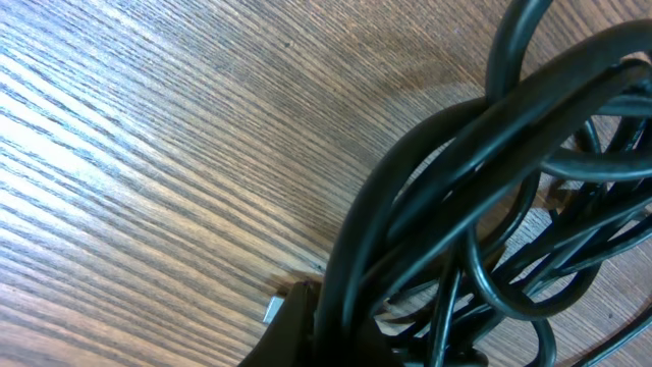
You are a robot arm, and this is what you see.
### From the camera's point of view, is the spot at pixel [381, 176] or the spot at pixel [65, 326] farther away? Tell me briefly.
Farther: the spot at pixel [65, 326]

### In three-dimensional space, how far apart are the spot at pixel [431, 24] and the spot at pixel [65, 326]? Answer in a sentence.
It's about 0.189 m.

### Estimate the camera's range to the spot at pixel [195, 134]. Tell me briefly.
Maybe 0.115 m.

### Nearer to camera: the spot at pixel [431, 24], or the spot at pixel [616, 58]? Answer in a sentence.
It looks like the spot at pixel [616, 58] is nearer.

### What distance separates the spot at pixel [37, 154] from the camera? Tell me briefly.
About 0.109 m from the camera.

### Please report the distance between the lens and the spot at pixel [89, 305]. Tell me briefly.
About 0.137 m from the camera.

